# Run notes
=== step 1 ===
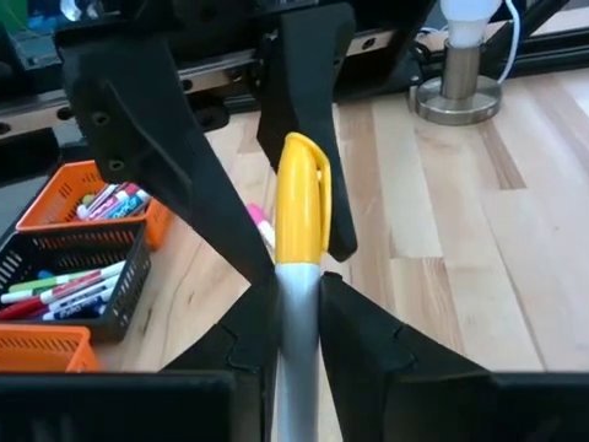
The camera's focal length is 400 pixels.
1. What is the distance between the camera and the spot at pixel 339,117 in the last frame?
53.6 centimeters.
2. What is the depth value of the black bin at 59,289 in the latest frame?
34.8 centimeters.
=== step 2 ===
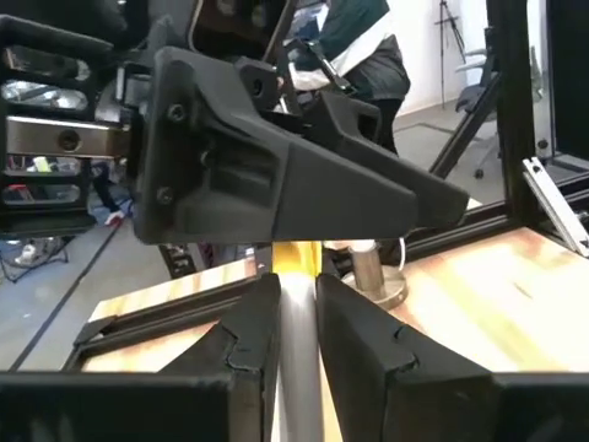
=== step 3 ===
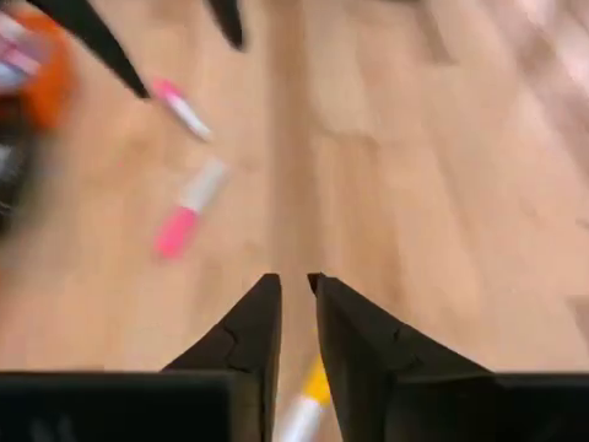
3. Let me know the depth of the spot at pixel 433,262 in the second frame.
61.1 centimeters.
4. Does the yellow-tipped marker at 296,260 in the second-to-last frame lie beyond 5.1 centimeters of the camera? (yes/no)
Yes.
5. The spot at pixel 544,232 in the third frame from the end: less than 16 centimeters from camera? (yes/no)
No.
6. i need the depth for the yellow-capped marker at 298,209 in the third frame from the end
10.8 centimeters.
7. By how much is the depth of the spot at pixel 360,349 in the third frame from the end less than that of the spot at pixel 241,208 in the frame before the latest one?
4.1 centimeters.
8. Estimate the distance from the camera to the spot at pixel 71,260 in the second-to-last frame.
366.1 centimeters.
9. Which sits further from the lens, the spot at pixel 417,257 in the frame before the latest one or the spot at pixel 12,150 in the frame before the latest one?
The spot at pixel 417,257 in the frame before the latest one.
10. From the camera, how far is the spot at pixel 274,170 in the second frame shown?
10.9 centimeters.
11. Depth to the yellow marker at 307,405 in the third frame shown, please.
21.0 centimeters.
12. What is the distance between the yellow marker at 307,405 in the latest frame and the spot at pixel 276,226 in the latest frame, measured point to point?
11.5 centimeters.
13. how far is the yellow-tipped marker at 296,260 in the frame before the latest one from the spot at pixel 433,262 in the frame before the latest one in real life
54.7 centimeters.
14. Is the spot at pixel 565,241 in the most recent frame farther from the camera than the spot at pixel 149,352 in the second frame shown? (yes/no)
No.
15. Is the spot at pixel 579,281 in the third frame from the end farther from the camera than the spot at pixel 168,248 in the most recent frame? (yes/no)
Yes.
